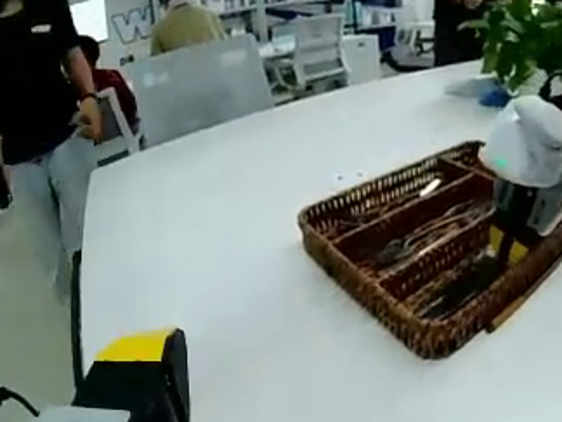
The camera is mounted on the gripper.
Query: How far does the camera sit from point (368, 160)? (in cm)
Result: 69.2
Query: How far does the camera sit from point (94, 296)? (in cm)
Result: 48.9
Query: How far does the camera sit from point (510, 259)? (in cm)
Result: 33.7
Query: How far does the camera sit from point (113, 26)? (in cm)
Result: 433.8
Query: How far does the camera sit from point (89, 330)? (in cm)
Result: 42.6
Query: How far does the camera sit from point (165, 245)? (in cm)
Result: 57.3
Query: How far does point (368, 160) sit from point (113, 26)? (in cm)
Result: 509.8
